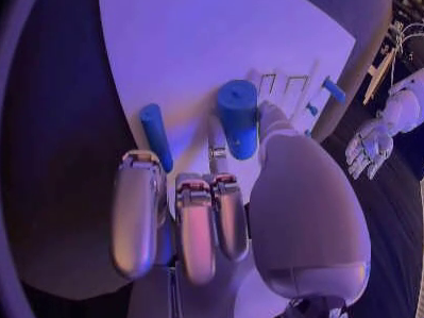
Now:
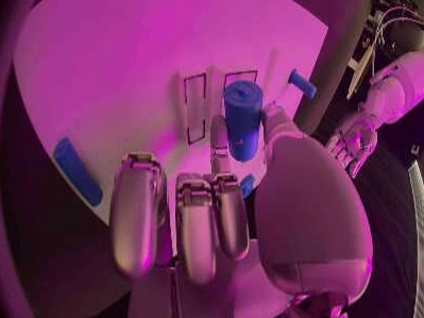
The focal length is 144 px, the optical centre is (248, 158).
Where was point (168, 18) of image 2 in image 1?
[253, 24]
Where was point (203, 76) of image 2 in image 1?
[271, 76]
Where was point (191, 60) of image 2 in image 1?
[262, 61]
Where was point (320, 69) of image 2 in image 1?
[345, 76]
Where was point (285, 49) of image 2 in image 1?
[323, 59]
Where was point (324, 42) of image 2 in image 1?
[351, 52]
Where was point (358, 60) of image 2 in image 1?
[377, 66]
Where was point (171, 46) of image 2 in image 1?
[251, 47]
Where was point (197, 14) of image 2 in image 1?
[272, 25]
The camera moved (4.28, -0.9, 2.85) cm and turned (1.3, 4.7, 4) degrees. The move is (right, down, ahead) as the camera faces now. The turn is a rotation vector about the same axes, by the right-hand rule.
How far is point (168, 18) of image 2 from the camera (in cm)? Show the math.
Same point in image 1: (253, 24)
Lens distortion: too large to triangulate
Depth by eye ≈ 6.9 cm
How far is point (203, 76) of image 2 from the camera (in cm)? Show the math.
Same point in image 1: (271, 76)
Lens distortion: too large to triangulate
Depth by eye ≈ 10.4 cm
